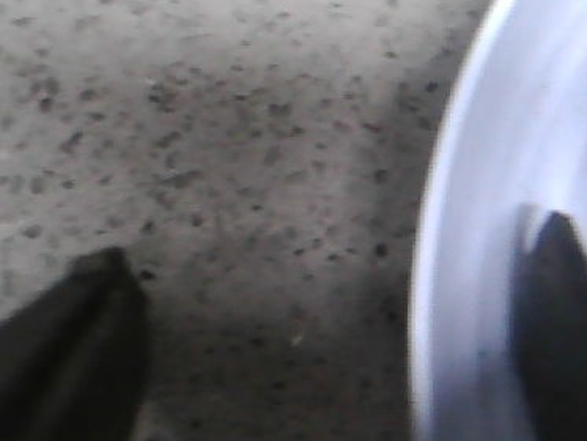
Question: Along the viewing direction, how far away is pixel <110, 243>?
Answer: 134 millimeters

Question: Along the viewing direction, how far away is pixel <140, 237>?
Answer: 135 millimeters

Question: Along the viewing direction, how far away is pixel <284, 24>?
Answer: 141 millimeters

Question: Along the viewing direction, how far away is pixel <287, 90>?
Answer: 139 millimeters

